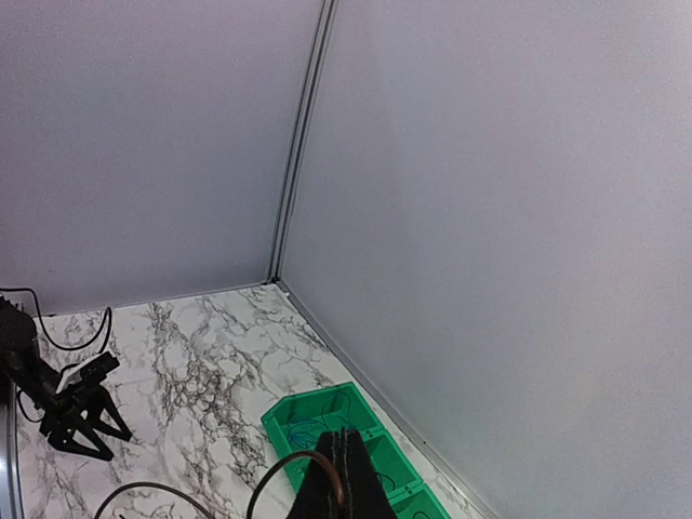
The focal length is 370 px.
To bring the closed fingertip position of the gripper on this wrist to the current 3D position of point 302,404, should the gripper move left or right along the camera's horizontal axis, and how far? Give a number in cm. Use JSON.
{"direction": "left", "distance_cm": 6.4}

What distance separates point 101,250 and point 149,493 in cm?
57.9

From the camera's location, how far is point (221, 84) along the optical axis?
762 mm

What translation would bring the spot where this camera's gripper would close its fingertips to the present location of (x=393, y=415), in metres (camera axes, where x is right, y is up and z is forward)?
(0.116, -0.281, 0.637)

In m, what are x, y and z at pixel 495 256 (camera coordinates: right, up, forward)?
(0.243, 0.000, 0.538)

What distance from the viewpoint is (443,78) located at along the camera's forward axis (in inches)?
22.58

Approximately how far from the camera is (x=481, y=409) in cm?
57.3

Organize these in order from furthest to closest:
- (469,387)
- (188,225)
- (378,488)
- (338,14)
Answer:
(188,225), (338,14), (469,387), (378,488)

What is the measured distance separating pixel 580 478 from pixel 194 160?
994 mm

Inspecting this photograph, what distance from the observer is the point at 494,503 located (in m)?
0.54

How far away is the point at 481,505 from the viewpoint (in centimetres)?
55.1

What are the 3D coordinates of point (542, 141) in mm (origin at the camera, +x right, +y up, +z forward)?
(287, 162, 452)

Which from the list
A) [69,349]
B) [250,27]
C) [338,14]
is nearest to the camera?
[69,349]

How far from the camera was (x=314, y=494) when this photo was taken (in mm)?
64

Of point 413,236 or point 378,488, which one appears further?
point 413,236

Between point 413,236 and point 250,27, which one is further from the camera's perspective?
point 250,27

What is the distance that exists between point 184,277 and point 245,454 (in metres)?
0.55

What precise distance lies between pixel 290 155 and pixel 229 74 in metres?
0.28

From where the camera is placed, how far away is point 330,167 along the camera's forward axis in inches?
33.78

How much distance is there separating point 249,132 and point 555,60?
69.3 cm

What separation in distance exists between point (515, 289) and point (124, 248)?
0.84 meters

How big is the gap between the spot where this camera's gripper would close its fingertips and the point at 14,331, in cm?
45.9

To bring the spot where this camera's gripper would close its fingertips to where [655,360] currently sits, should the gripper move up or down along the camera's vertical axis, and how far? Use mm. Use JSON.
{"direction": "down", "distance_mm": 80}

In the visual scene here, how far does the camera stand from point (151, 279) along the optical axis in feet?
2.94

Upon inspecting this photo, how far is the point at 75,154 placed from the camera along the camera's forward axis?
64.2 cm

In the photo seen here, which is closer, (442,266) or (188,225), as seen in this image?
(442,266)

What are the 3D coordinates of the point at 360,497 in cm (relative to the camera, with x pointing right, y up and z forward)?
(0.5, -4.7, 6.3)
